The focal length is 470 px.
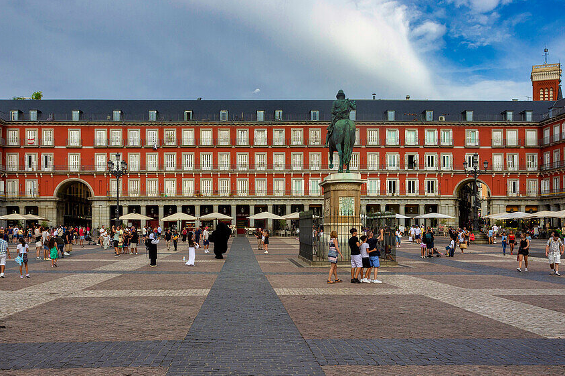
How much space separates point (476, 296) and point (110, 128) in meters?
54.5

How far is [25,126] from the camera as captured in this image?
2236 inches

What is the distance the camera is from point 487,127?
61.4 metres

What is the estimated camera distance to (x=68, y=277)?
14387 mm

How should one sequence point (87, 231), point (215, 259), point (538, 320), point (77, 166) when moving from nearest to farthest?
1. point (538, 320)
2. point (215, 259)
3. point (87, 231)
4. point (77, 166)

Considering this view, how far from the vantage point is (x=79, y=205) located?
67.3 metres

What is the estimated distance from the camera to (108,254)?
85.8ft

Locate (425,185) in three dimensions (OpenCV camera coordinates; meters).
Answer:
(17.92, -0.26, 60.71)

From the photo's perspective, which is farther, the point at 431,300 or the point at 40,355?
the point at 431,300

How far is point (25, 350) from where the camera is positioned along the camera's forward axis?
6.07 m

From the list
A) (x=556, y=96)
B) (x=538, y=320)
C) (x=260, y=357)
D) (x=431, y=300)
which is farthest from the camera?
(x=556, y=96)

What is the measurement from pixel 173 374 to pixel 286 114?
58.8 meters

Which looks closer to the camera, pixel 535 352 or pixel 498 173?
pixel 535 352

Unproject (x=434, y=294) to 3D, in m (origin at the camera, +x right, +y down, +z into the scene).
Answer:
(3.65, 2.56, 11.51)

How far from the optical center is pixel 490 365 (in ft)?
18.8

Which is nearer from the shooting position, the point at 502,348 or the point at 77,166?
the point at 502,348

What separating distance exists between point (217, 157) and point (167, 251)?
3060cm

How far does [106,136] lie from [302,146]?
24476mm

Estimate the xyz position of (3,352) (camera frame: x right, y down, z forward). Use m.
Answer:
(-3.67, 2.16, 5.96)

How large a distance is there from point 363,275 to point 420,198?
48.6 m

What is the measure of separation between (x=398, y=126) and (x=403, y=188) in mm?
7915

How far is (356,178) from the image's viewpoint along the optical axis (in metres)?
18.1

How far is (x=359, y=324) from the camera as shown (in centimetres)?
788
